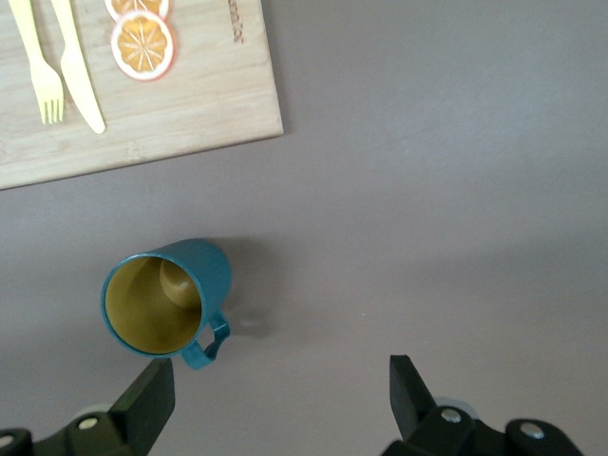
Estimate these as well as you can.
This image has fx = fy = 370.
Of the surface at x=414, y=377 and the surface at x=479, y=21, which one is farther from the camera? The surface at x=479, y=21
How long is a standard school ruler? About 30 centimetres
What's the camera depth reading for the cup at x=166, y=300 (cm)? Approximately 36.1 centimeters
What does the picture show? It shows a gripper above a grey surface with a tipped-over blue mug and a wooden board bearing a fork, a knife and orange slices.
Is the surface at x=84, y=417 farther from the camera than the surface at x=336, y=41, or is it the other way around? The surface at x=336, y=41
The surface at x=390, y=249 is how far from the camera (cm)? Approximately 35.9 centimeters
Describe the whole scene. A blue mug with a yellow inside lies on its side on a plain grey surface. At the top left is part of a light wooden board with a pale fork, a pale knife and orange slices on it. Two black gripper fingers reach in from the bottom edge.
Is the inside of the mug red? No, the inside of the mug is yellow.
